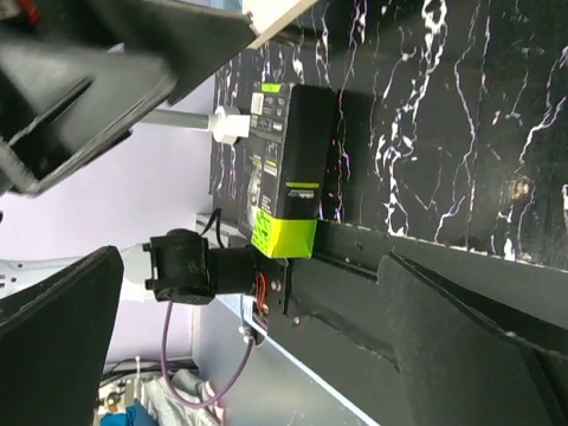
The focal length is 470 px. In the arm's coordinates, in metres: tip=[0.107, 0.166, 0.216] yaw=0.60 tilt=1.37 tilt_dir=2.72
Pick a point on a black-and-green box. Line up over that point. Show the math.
Black-and-green box: at (291, 115)
Spot straight below the gripper: right of the picture
Error right in the picture ≈ -0.259 m
Error up in the picture ≈ 0.142 m
Picture right, in the arm's axes = (cos(yaw), sin(yaw)) = (cos(0.60), sin(0.60)) = (0.825, 0.565)
Picture up, in the arm's axes = (-sin(yaw), cos(yaw)) = (-0.565, 0.825)
Move = error right × picture right + error up × picture up = -0.259 × (0.825, 0.565) + 0.142 × (-0.565, 0.825) = (-0.294, -0.029) m
New position = tip + move = (0.107, 0.166) + (-0.294, -0.029) = (-0.187, 0.137) m
Distance to move = √((-0.294)² + (-0.029)²) = 0.295 m
Lined up before moving (within 0.02 m)? 0.295 ≥ 0.02, so no
